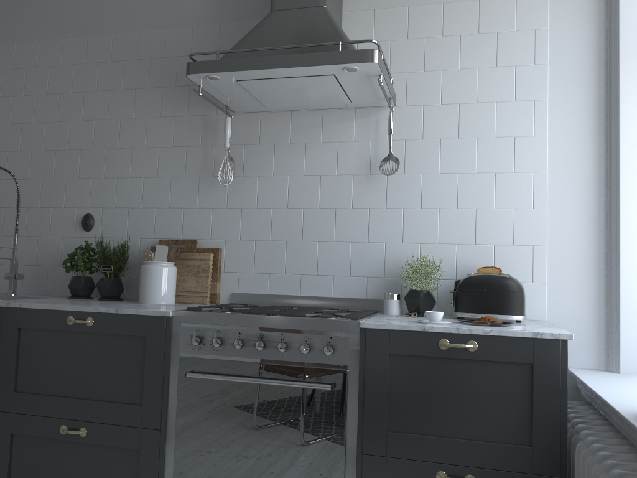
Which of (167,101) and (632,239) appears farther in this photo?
(167,101)

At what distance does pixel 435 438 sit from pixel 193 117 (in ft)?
6.62

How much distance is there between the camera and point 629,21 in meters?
2.37

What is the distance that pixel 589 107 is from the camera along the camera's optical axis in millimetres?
2469

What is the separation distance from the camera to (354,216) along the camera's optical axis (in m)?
2.70

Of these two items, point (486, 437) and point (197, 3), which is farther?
point (197, 3)

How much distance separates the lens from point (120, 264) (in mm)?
2855

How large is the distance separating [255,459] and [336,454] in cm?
32

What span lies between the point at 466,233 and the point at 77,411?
1873 millimetres

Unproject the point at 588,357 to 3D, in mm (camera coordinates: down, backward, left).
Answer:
(515, -2399, -1172)

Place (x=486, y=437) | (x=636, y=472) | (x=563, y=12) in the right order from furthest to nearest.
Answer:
(x=563, y=12)
(x=486, y=437)
(x=636, y=472)

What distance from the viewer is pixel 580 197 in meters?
2.45

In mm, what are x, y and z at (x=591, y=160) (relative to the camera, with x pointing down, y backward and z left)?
(-350, -2452, -1213)

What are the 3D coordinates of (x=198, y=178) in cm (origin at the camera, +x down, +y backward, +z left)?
(-32, -294, 64)

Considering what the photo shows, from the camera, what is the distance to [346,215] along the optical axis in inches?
107

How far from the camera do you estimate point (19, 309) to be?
2428 millimetres

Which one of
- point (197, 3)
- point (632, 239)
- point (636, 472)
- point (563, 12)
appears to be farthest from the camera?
point (197, 3)

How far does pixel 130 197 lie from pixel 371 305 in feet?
4.78

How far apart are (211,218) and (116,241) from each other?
58 centimetres

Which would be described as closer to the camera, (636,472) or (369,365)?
(636,472)

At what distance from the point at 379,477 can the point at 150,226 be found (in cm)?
177

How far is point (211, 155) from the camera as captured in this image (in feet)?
9.60

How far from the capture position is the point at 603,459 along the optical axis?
1571 mm
